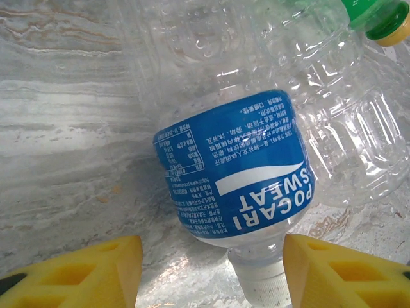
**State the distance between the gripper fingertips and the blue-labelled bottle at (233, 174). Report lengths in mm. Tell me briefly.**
31 mm from the fingertips.

